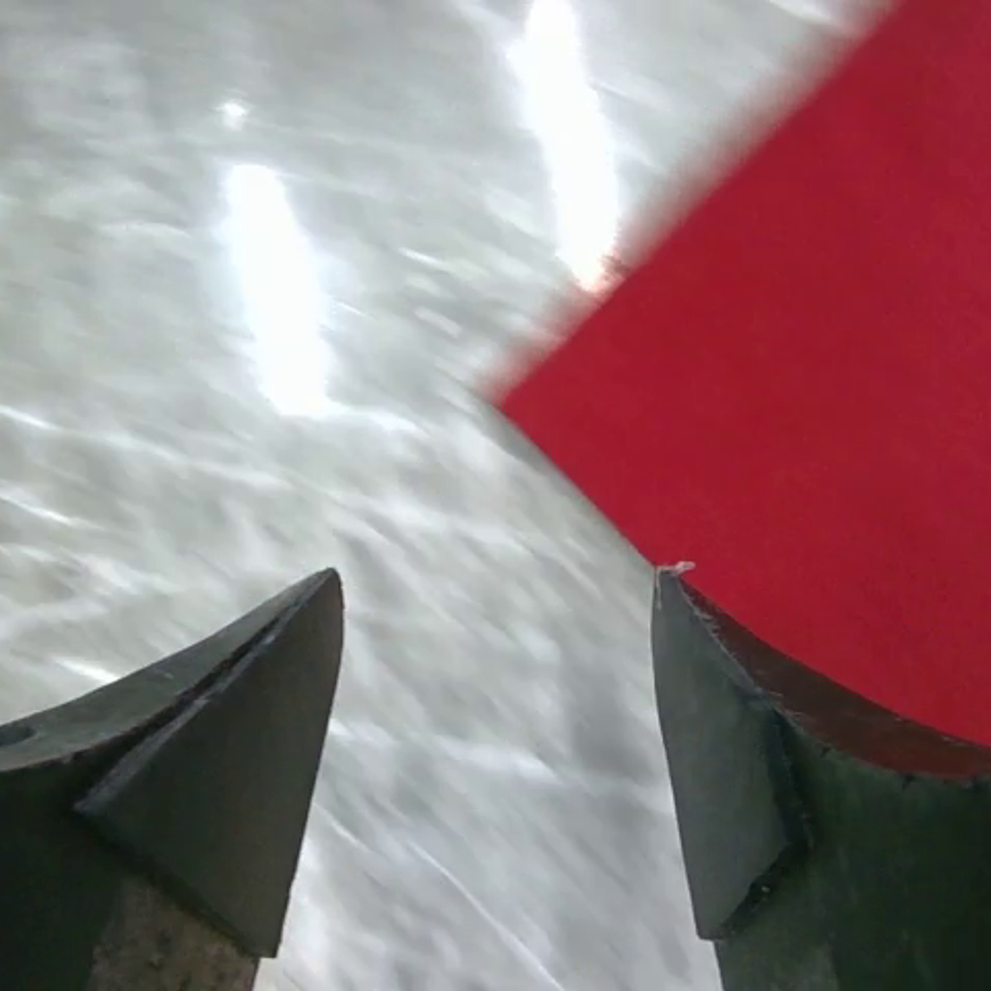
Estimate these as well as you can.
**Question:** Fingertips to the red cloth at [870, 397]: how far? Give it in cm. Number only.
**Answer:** 16.1

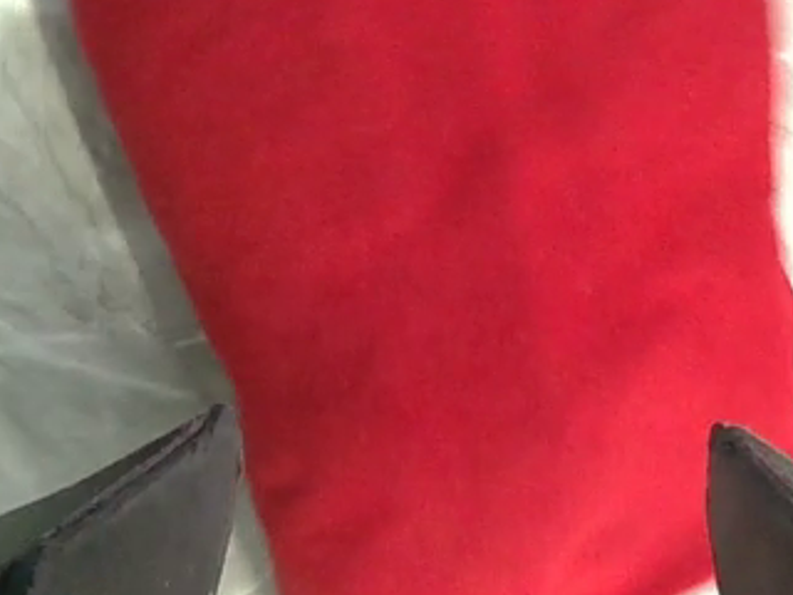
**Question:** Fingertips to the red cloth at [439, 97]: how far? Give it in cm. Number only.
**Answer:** 10.6

